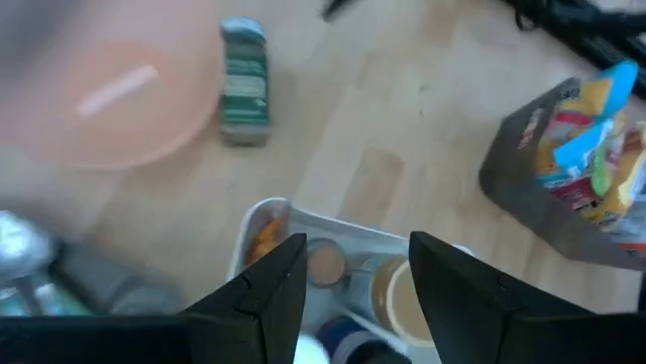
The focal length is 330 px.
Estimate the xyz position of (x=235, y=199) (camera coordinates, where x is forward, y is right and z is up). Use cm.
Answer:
(30.3, -8.3, -1.3)

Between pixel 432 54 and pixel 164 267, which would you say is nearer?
pixel 164 267

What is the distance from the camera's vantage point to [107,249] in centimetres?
26.9

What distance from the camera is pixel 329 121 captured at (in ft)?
1.119

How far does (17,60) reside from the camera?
24.6cm

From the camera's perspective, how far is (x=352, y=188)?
337 millimetres

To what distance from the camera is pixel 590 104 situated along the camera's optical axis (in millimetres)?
293

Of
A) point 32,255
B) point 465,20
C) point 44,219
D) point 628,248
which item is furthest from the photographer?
point 465,20

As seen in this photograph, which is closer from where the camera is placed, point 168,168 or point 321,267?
point 321,267

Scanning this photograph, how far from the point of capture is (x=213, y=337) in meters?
0.040

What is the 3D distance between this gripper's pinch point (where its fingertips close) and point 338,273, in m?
0.159

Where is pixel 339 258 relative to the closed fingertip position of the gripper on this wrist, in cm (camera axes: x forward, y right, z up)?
(15.4, 0.1, -4.0)

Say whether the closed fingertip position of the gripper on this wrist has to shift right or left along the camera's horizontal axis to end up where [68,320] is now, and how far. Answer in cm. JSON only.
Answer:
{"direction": "left", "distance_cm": 3.8}

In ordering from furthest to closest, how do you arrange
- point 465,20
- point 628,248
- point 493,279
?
point 465,20, point 628,248, point 493,279

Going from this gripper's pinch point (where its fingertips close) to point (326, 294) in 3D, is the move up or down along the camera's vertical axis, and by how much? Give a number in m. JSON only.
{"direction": "down", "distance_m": 0.083}

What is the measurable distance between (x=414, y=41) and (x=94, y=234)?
38.2 centimetres

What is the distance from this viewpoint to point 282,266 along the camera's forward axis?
0.079m

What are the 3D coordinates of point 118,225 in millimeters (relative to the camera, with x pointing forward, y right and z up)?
(273, -174, -34)

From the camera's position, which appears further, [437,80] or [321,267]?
[437,80]

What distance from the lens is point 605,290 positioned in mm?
408

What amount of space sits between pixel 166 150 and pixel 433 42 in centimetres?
32.7

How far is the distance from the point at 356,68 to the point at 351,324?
10.23 inches

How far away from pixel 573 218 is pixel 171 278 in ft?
1.267

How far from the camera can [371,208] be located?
339 millimetres

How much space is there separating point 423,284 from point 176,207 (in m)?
0.252

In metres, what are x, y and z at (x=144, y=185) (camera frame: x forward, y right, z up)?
(0.283, -0.158, 0.000)

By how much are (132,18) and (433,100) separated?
0.315m
